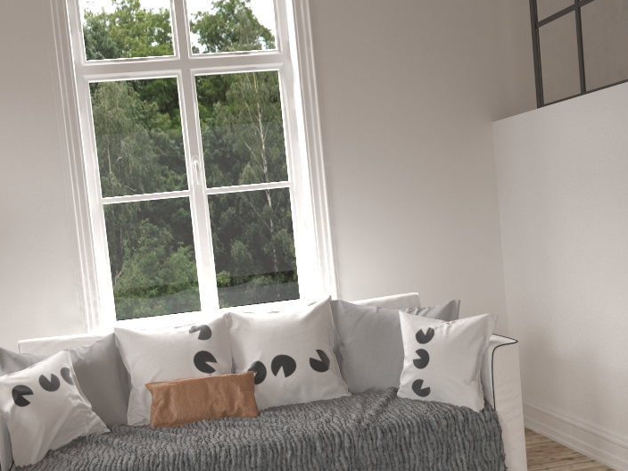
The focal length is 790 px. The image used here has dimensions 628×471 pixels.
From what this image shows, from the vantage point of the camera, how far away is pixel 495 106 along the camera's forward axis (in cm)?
409

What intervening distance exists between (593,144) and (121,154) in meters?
2.14

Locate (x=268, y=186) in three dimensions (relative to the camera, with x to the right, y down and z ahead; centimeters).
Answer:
(-23, -24, 400)

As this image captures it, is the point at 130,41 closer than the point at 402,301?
No

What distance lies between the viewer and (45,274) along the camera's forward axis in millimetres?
3560

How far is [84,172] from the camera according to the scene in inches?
143

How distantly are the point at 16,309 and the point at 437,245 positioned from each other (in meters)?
2.05

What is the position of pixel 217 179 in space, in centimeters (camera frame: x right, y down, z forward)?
(-48, -28, 396)

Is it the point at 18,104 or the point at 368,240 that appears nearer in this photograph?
the point at 18,104

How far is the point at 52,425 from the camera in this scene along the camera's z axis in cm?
263

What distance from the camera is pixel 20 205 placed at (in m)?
3.53

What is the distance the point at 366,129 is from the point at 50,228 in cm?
158

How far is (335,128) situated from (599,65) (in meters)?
1.20

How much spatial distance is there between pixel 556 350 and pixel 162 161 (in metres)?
2.07

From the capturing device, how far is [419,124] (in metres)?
3.99

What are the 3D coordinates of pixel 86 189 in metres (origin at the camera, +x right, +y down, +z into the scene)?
(-1.05, -0.21, 3.63)

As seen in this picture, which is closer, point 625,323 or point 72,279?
point 625,323

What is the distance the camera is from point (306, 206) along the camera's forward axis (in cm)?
399

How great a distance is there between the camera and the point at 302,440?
267cm

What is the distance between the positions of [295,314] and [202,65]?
1434 mm

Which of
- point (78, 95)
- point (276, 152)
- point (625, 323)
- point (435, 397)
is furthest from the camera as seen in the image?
point (276, 152)

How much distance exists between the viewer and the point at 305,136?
153 inches

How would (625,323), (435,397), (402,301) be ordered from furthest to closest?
1. (402,301)
2. (625,323)
3. (435,397)
